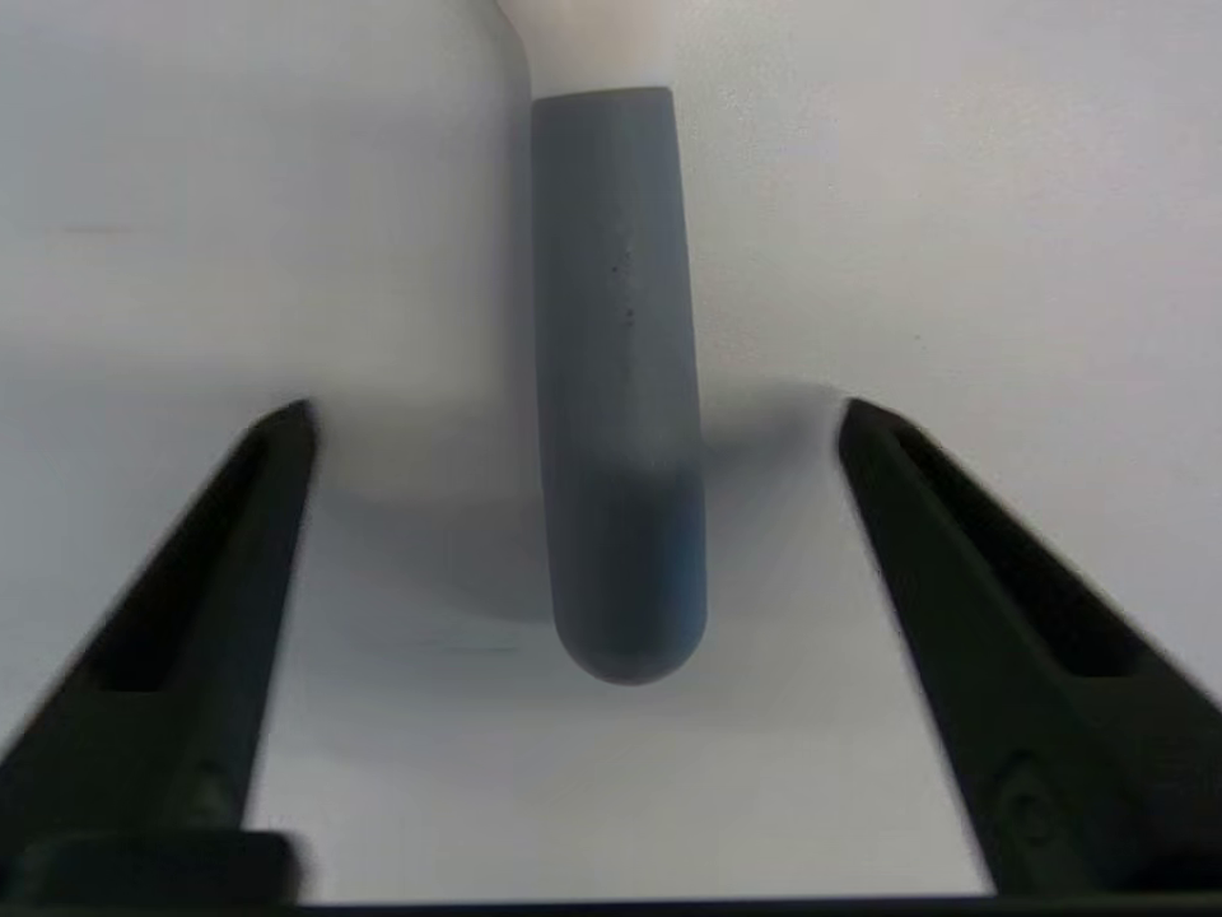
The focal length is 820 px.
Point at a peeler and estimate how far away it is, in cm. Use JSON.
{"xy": [618, 382], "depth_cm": 10.8}
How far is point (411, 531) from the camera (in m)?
0.134
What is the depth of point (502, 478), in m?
0.132
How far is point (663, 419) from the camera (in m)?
0.110
